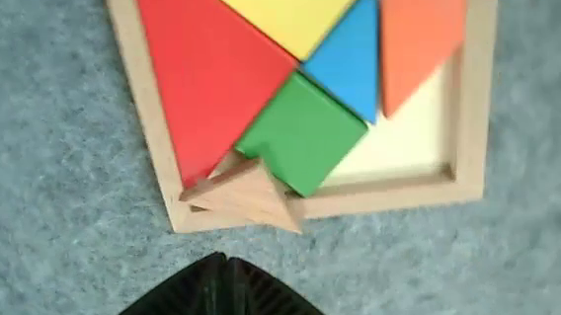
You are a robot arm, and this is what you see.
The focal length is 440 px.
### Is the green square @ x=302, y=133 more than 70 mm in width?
No

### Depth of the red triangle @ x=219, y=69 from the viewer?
152 mm

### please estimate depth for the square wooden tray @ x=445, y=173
171 mm

